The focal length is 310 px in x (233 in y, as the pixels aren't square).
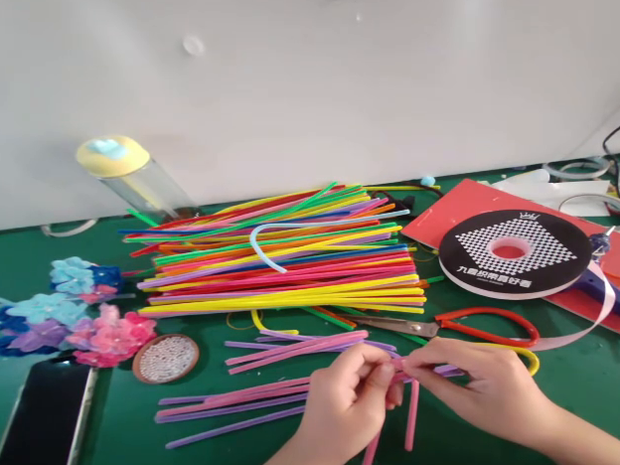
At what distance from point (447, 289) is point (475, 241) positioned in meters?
0.08

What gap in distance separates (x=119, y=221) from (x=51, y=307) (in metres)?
0.26

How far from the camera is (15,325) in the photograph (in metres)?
0.34

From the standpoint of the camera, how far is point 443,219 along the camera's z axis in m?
0.40

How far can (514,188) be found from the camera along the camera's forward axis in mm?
420

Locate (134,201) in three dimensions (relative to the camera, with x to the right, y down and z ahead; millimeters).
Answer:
(-240, -49, 492)

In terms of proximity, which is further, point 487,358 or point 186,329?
point 186,329

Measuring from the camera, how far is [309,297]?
0.33 meters

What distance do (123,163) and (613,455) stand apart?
535 mm

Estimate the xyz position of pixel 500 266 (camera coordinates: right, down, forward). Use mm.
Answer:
(204, 46, 305)

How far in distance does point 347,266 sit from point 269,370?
176mm

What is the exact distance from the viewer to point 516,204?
396 millimetres

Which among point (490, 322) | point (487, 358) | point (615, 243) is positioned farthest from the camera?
point (615, 243)

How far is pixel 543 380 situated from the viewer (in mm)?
238

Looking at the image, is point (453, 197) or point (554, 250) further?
point (453, 197)

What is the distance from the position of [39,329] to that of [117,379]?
10.8 cm

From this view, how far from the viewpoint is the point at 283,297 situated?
0.33m

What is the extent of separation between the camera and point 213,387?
308 millimetres

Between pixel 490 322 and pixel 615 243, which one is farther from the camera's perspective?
pixel 615 243

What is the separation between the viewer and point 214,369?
0.32 meters

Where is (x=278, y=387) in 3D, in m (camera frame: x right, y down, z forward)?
(-0.031, 0.198, 0.274)

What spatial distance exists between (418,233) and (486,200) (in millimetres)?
116

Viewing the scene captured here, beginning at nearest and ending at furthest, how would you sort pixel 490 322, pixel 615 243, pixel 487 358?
pixel 487 358
pixel 490 322
pixel 615 243
